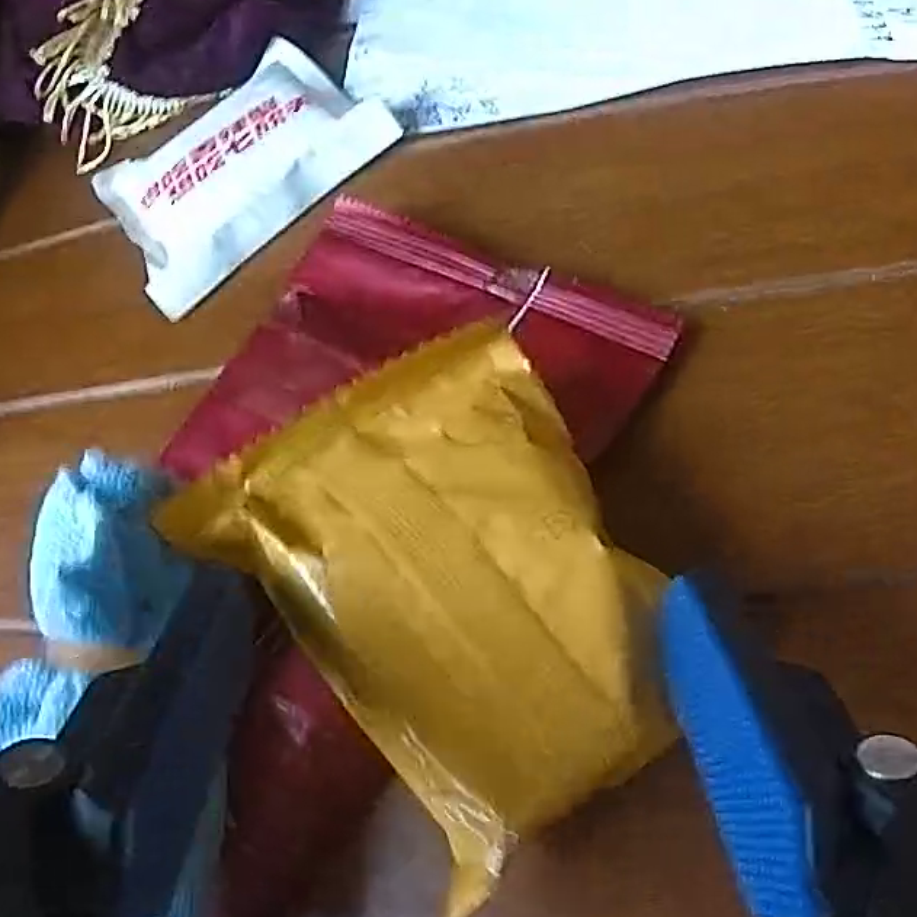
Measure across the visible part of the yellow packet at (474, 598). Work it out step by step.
Actual span ≈ 4.4 cm
Opposite edges: (339, 695), (598, 511)
Span in the image = sqrt((598 - 339)^2 + (695 - 511)^2) = 318 px
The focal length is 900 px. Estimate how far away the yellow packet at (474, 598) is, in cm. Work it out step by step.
Distance from the camera = focal length * actual span / span in the image = 900 * 4.4 / 318 = 12.5 cm
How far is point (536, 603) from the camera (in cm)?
11.4
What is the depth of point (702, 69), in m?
0.21
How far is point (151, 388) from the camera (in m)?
0.21
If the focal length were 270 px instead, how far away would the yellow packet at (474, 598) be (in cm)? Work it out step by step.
Distance from the camera = focal length * actual span / span in the image = 270 * 4.4 / 318 = 3.7 cm
